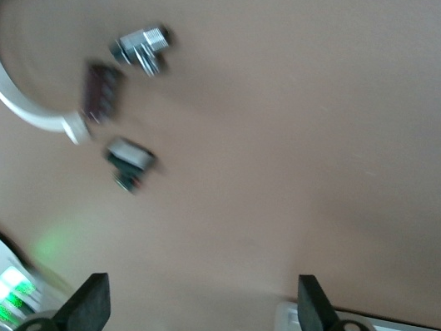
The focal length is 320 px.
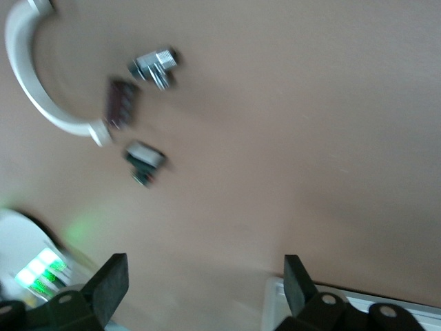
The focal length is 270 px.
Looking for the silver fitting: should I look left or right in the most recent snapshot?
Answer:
left
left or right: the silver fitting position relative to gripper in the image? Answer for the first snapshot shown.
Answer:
left
